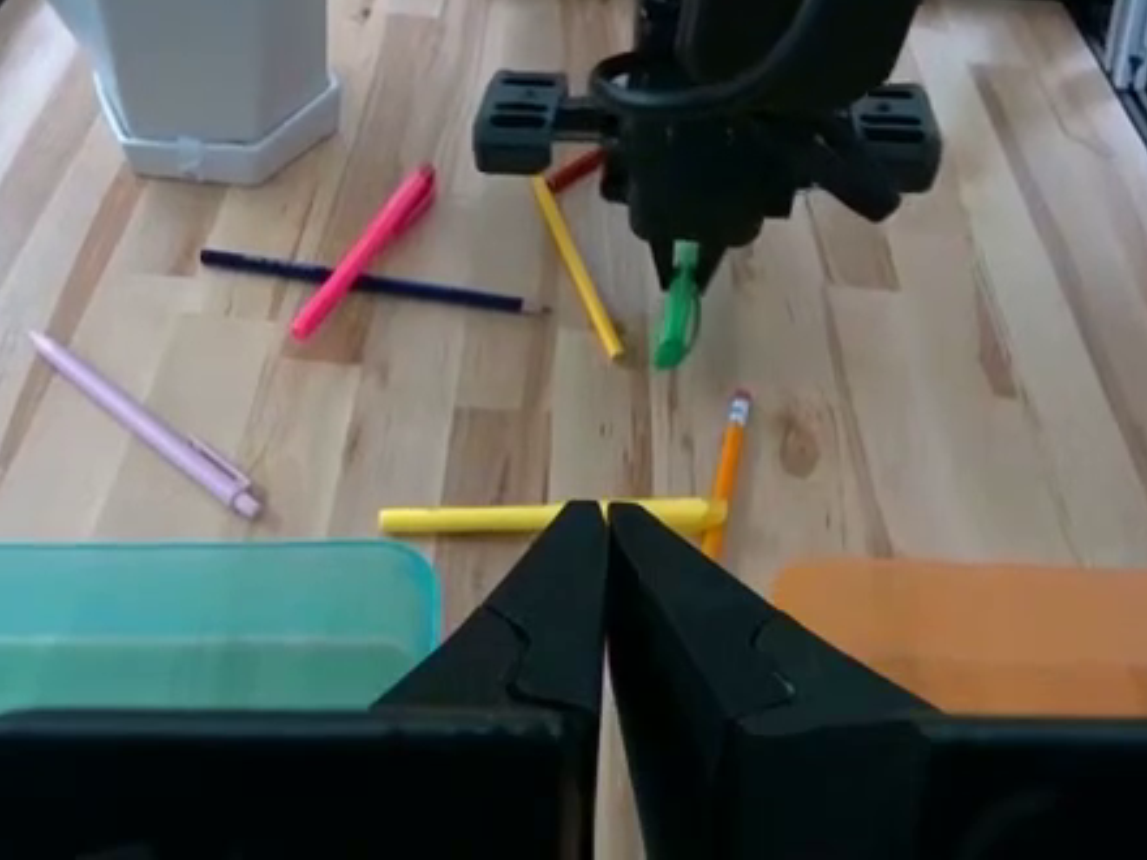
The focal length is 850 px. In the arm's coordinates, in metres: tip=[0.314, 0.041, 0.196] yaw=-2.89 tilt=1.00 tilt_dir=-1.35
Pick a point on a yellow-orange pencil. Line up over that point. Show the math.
Yellow-orange pencil: pixel (577, 267)
Going straight down, the gripper lands at: (545, 843)
Offset right in the image ≈ 0.015 m
Offset up in the image ≈ 0.258 m
Image right, in the arm's axes = (cos(yaw), sin(yaw)) = (cos(-2.89), sin(-2.89)) = (-0.969, -0.249)
Image up, in the arm's axes = (-sin(yaw), cos(yaw)) = (0.249, -0.969)
Move = offset right × image right + offset up × image up = 0.015 × (-0.969, -0.249) + 0.258 × (0.249, -0.969) = (0.050, -0.254) m
New position = tip + move = (0.314, 0.041) + (0.050, -0.254) = (0.364, -0.213) m
Length of the move = √(0.050² + (-0.254)²) = 0.259 m
Lined up to begin with (within 0.02 m)? 0.259 ≥ 0.02, so no
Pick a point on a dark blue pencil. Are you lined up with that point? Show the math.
Dark blue pencil: pixel (374, 285)
Going straight down, the gripper lands at: (545, 843)
Offset right in the image ≈ -0.084 m
Offset up in the image ≈ 0.241 m
Image right, in the arm's axes = (cos(yaw), sin(yaw)) = (cos(-2.89), sin(-2.89)) = (-0.969, -0.249)
Image up, in the arm's axes = (-sin(yaw), cos(yaw)) = (0.249, -0.969)
Move = offset right × image right + offset up × image up = -0.084 × (-0.969, -0.249) + 0.241 × (0.249, -0.969) = (0.141, -0.213) m
New position = tip + move = (0.314, 0.041) + (0.141, -0.213) = (0.455, -0.172) m
Length of the move = √(0.141² + (-0.213)²) = 0.255 m
Lined up (within 0.02 m)? 0.255 ≥ 0.02, so no
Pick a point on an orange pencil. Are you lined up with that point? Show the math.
Orange pencil: pixel (728, 457)
Going straight down, the gripper lands at: (545, 843)
Offset right in the image ≈ 0.079 m
Offset up in the image ≈ 0.150 m
Image right, in the arm's axes = (cos(yaw), sin(yaw)) = (cos(-2.89), sin(-2.89)) = (-0.969, -0.249)
Image up, in the arm's axes = (-sin(yaw), cos(yaw)) = (0.249, -0.969)
Move = offset right × image right + offset up × image up = 0.079 × (-0.969, -0.249) + 0.150 × (0.249, -0.969) = (-0.039, -0.165) m
New position = tip + move = (0.314, 0.041) + (-0.039, -0.165) = (0.275, -0.124) m
Length of the move = √((-0.039)² + (-0.165)²) = 0.170 m
Lined up (within 0.02 m)? 0.170 ≥ 0.02, so no
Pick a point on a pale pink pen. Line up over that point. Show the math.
Pale pink pen: pixel (139, 423)
Going straight down, the gripper lands at: (545, 843)
Offset right in the image ≈ -0.173 m
Offset up in the image ≈ 0.157 m
Image right, in the arm's axes = (cos(yaw), sin(yaw)) = (cos(-2.89), sin(-2.89)) = (-0.969, -0.249)
Image up, in the arm's axes = (-sin(yaw), cos(yaw)) = (0.249, -0.969)
Move = offset right × image right + offset up × image up = -0.173 × (-0.969, -0.249) + 0.157 × (0.249, -0.969) = (0.207, -0.109) m
New position = tip + move = (0.314, 0.041) + (0.207, -0.109) = (0.521, -0.068) m
Length of the move = √(0.207² + (-0.109)²) = 0.234 m
Lined up to begin with (within 0.02 m)? 0.234 ≥ 0.02, so no
